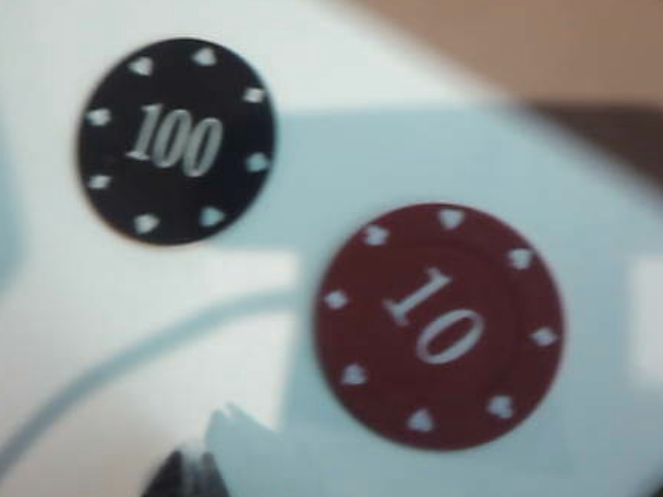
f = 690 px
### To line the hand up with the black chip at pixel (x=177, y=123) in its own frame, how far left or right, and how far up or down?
0.6 cm to the left, 2.5 cm up

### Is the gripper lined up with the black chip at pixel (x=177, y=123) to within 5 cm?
yes

